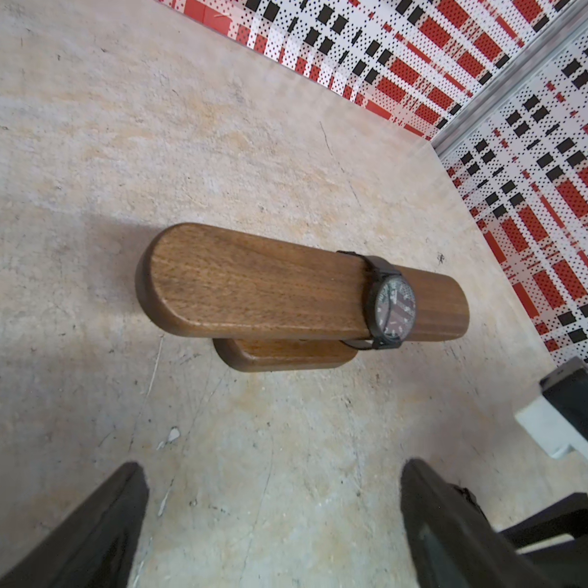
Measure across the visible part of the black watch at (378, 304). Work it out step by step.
Real span: about 5.6 cm
Edge pixels: (375, 256), (381, 348)
Apparent span = sqrt((381 - 375)^2 + (348 - 256)^2) = 92 px
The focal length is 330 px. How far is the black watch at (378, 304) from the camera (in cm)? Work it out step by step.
Depth = focal length * real span / apparent span = 330 * 5.6 / 92 = 20.1 cm
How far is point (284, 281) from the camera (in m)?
0.170
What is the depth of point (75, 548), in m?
0.065
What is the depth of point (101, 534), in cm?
7.4
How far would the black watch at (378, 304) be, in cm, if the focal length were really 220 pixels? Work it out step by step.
Depth = focal length * real span / apparent span = 220 * 5.6 / 92 = 13.4 cm
